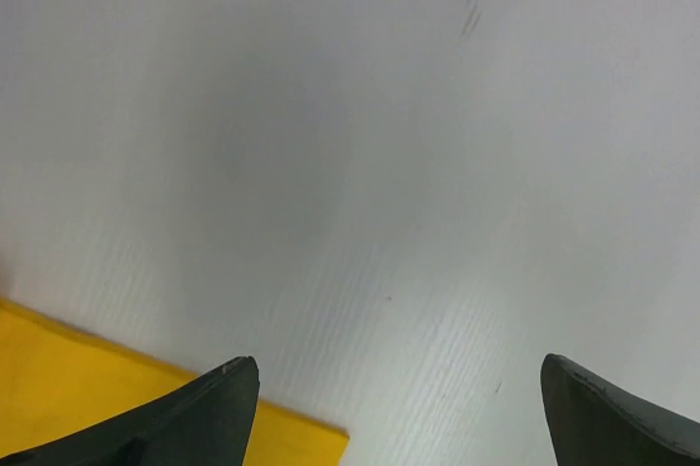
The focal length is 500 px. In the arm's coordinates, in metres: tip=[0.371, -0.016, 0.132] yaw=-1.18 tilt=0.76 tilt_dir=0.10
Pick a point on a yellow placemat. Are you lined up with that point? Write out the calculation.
Yellow placemat: pixel (53, 379)
Going straight down, the gripper lands at: (343, 309)
Gap right in the picture ≈ -0.139 m
Gap up in the picture ≈ -0.027 m
Picture right, in the arm's axes = (cos(yaw), sin(yaw)) = (cos(-1.18), sin(-1.18)) = (0.381, -0.925)
Picture up, in the arm's axes = (-sin(yaw), cos(yaw)) = (0.925, 0.381)
Move = gap right × picture right + gap up × picture up = -0.139 × (0.381, -0.925) + (-0.027) × (0.925, 0.381) = (-0.078, 0.118) m
Target = tip + move = (0.371, -0.016) + (-0.078, 0.118) = (0.293, 0.102) m
Distance to move = √((-0.078)² + 0.118²) = 0.141 m
Lined up (within 0.02 m)? 0.141 ≥ 0.02, so no
